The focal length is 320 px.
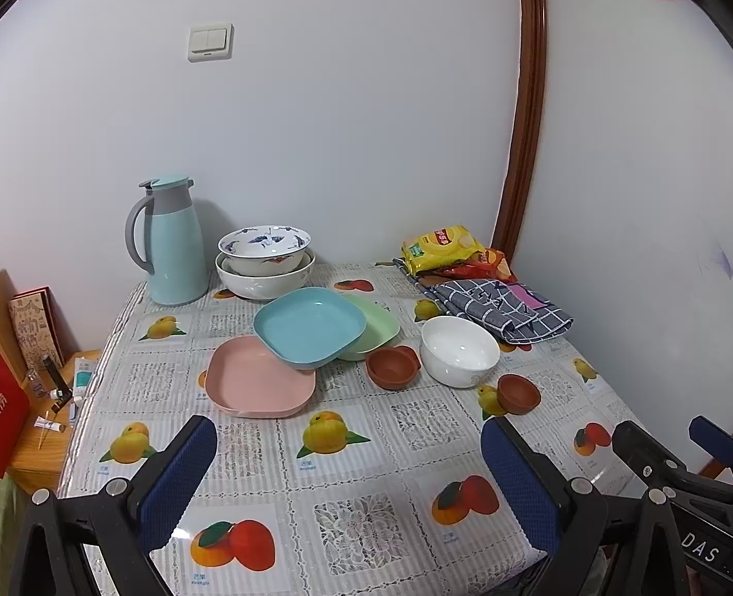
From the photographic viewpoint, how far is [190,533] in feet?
0.667

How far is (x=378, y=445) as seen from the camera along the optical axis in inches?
13.26

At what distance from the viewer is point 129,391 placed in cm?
33.2

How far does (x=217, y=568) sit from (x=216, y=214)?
2.082 feet

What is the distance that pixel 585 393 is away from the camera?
43.5 cm

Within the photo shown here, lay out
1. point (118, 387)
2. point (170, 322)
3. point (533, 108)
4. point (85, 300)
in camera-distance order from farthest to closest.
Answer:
point (533, 108) → point (85, 300) → point (170, 322) → point (118, 387)

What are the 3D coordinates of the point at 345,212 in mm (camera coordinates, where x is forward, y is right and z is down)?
(721, -46, -200)

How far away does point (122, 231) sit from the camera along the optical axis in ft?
1.761

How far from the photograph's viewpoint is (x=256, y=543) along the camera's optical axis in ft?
0.700

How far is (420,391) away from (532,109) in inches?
31.92

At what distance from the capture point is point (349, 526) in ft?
0.805

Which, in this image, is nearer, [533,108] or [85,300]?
[85,300]

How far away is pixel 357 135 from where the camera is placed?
64.2 cm

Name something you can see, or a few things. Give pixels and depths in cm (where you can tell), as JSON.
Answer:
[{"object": "white bowl", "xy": [458, 349], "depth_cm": 48.1}, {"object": "fruit-print table", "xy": [350, 517], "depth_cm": 25.3}, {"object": "pink plate", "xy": [260, 377], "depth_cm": 39.8}, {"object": "checked cloth", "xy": [500, 305]}, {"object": "pale blue jug", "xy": [172, 241], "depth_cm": 47.8}, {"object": "blue plate", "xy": [309, 326], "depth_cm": 45.2}]

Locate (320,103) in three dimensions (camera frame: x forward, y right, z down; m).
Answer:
(0.579, -0.091, -0.416)

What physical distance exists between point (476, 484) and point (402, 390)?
0.167 metres

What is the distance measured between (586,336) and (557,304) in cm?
12.3

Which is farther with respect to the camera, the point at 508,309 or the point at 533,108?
the point at 533,108
